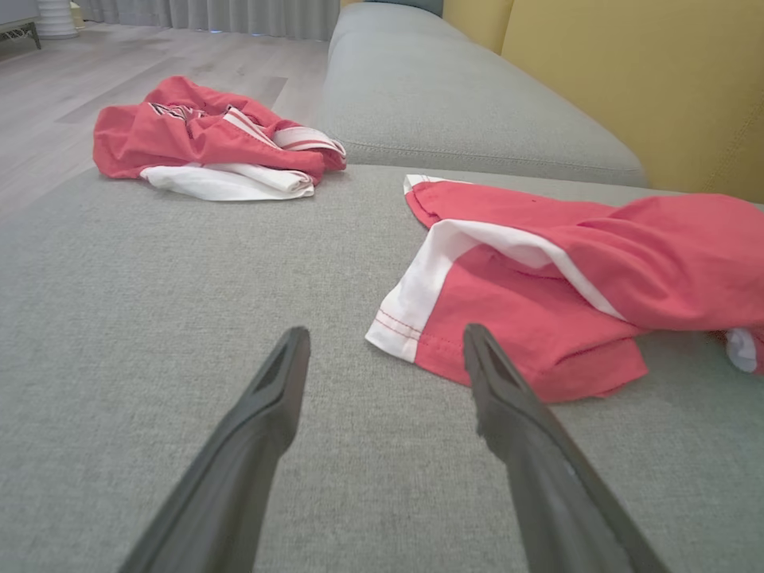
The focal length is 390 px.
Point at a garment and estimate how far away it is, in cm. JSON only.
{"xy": [198, 140], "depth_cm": 31.8}
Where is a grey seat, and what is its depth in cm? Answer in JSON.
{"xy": [68, 360], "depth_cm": 19.0}
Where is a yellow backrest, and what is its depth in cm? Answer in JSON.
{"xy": [736, 86], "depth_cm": 53.2}
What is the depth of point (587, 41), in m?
0.882
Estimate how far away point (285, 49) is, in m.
2.723
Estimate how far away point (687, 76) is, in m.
0.612
